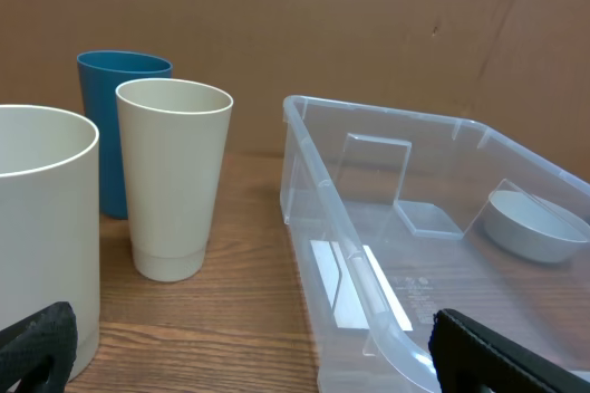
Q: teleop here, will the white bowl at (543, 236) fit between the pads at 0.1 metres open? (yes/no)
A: Yes
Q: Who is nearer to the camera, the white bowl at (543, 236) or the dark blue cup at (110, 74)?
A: The dark blue cup, it seems.
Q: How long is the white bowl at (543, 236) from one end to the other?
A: Around 0.112 metres, longest side.
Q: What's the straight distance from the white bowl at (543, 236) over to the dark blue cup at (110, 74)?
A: Roughly 0.459 metres.
